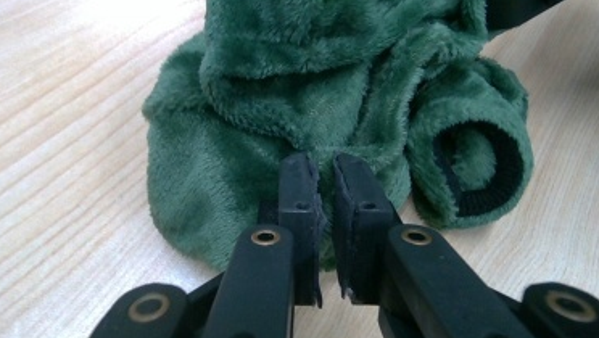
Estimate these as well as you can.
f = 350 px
the garment at (306, 90) or the black-lined cuff at (475, 163) farther away	black-lined cuff
point (260, 250) depth from viewpoint (m)	0.07
point (524, 53) z distance from camera (m)	0.22
